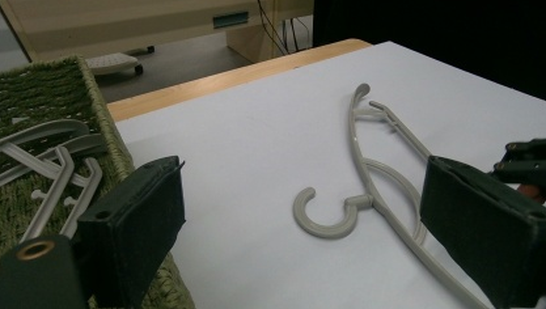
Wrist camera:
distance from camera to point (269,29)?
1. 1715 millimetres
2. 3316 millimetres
1
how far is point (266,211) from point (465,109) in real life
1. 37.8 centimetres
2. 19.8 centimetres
1
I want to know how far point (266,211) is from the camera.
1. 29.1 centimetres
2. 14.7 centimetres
1
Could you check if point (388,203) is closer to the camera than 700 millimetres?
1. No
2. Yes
2
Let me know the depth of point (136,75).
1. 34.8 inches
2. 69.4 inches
2
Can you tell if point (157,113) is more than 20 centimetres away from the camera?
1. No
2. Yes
2
